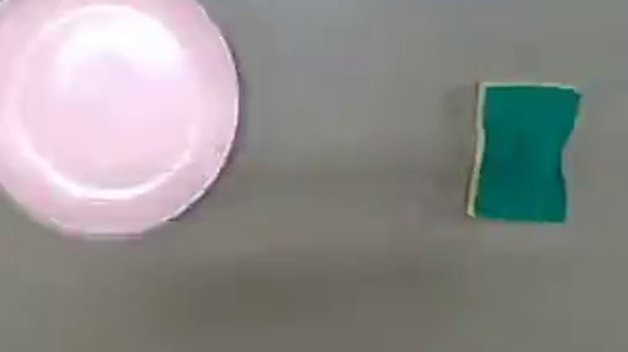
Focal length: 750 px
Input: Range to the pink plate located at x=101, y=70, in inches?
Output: 21.9 inches
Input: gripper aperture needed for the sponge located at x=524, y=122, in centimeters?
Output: 6.3 centimeters
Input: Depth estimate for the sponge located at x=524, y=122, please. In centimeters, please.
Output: 54.2 centimeters
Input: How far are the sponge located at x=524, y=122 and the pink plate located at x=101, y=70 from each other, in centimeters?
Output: 31.4 centimeters
